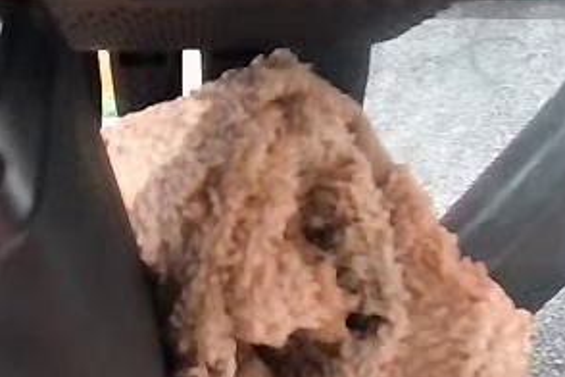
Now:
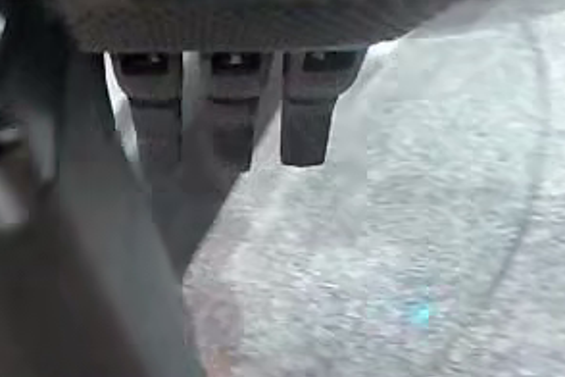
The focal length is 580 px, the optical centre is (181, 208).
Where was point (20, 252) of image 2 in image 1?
on the gripper
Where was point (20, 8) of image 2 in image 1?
on the gripper
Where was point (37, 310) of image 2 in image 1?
on the gripper
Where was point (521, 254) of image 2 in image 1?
out of view
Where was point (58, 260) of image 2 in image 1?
on the gripper
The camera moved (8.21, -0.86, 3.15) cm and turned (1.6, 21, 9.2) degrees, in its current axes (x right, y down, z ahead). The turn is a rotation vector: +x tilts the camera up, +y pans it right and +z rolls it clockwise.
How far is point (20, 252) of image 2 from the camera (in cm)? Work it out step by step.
Match in image 1: it moves with the camera, so can't triangulate
Depth by eye ~ 6.6 cm
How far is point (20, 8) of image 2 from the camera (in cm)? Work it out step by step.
Match in image 1: it moves with the camera, so can't triangulate
Depth by eye ~ 6.5 cm
